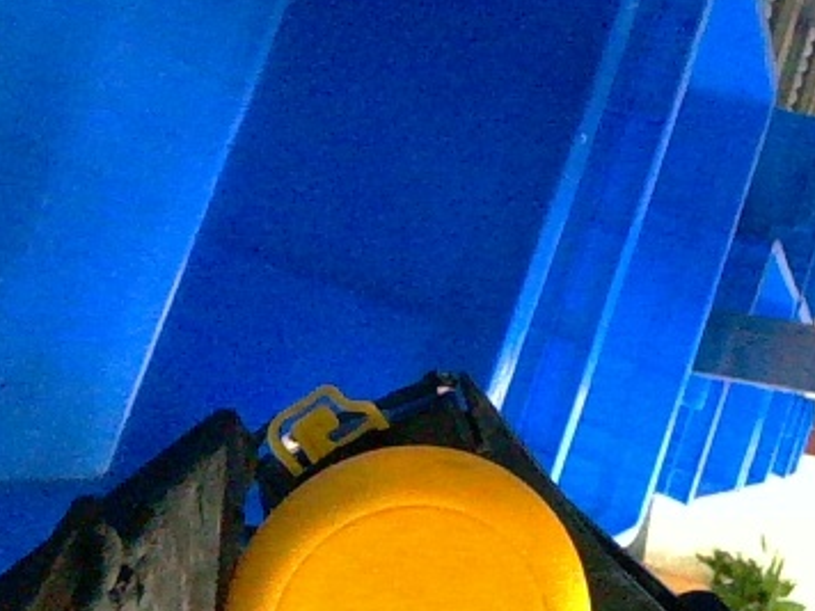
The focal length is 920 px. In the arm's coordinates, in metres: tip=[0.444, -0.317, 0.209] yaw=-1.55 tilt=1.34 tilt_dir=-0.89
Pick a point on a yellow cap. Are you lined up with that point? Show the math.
Yellow cap: pixel (404, 605)
Going straight down, the gripper lands at: (452, 422)
Gap right in the image ≈ -0.006 m
Gap up in the image ≈ -0.019 m
Image right, in the arm's axes = (cos(yaw), sin(yaw)) = (cos(-1.55), sin(-1.55)) = (0.021, -1.000)
Image up, in the arm's axes = (-sin(yaw), cos(yaw)) = (1.000, 0.021)
Move = gap right × image right + gap up × image up = -0.006 × (0.021, -1.000) + (-0.019) × (1.000, 0.021) = (-0.019, 0.006) m
New position = tip + move = (0.444, -0.317) + (-0.019, 0.006) = (0.425, -0.311) m
Length of the move = √((-0.019)² + 0.006²) = 0.01992 m
Lined up (within 0.02 m)? 0.01992 < 0.02, so yes
